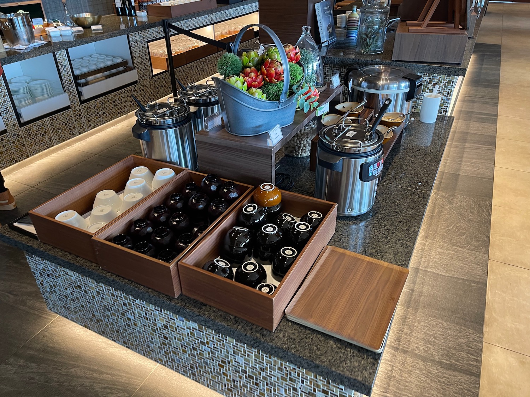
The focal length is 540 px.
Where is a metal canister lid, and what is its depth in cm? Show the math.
Position in the image: (380, 78)
Edges: (348, 76), (409, 80)
Apparent span = √((409 − 348)² + (80 − 76)²) = 61 px
Real span ≈ 31.1 cm
Distance from the camera = focal length × real span / apparent span = 540 × 31.1 / 61 = 275.3 cm
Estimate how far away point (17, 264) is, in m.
3.002
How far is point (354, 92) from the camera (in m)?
2.865
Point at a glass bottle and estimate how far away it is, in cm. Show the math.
Position in the image: (310, 58)
Edges: (303, 26), (317, 86)
Apparent span = √((317 − 303)² + (86 − 26)²) = 62 px
Real span ≈ 27.9 cm
Distance from the camera = focal length × real span / apparent span = 540 × 27.9 / 62 = 243.0 cm
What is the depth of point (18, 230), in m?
2.080
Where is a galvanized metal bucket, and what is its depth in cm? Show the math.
Position in the image: (254, 107)
Edges: (248, 136), (269, 28)
Apparent span = √((269 − 248)² + (136 − 28)²) = 110 px
Real span ≈ 41.9 cm
Distance from the camera = focal length × real span / apparent span = 540 × 41.9 / 110 = 205.7 cm
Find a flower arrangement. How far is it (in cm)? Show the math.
Position in the image: (269, 76)
Edges: (219, 61), (318, 91)
Apparent span = √((318 − 219)² + (91 − 61)²) = 103 px
Real span ≈ 39.9 cm
Distance from the camera = focal length × real span / apparent span = 540 × 39.9 / 103 = 209.2 cm
